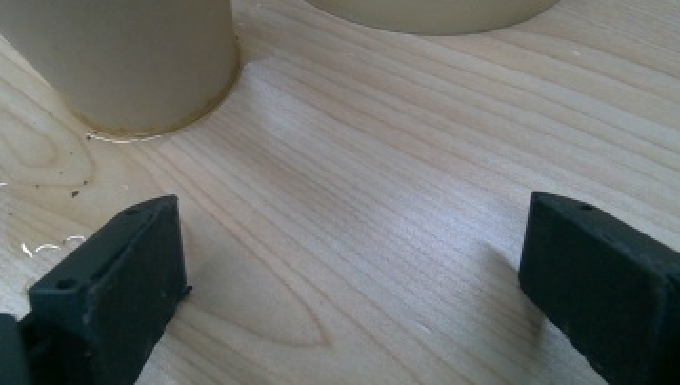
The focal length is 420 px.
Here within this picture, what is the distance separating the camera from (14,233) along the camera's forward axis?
101 millimetres

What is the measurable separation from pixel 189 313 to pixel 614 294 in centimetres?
8.5

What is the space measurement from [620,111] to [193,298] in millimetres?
135

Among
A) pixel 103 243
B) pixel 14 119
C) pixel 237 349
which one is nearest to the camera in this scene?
pixel 103 243

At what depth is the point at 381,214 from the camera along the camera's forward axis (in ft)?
0.363

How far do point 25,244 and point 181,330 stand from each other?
4.8 cm

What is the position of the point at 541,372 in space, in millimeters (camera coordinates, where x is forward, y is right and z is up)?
(95, 45, -40)

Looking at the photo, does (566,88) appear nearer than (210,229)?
No

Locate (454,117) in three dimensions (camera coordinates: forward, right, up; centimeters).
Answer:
(12.7, 3.4, 2.3)

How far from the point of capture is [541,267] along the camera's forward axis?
8.5cm

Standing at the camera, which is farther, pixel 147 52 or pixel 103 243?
pixel 147 52

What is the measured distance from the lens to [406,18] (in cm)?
13.7

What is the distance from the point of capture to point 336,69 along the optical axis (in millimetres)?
134

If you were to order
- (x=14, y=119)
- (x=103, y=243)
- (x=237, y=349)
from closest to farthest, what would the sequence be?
(x=103, y=243) < (x=237, y=349) < (x=14, y=119)

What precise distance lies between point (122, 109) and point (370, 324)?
8.4cm

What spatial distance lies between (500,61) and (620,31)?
0.048m

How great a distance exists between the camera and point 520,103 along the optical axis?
0.131 meters

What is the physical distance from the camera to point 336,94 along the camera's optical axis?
0.129 metres

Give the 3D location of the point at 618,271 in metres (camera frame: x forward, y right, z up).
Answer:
(0.067, 0.043, -0.012)

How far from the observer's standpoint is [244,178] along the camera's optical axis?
0.113m

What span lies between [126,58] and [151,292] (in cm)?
5.6

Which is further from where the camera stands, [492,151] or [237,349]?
[492,151]

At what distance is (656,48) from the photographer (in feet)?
0.474
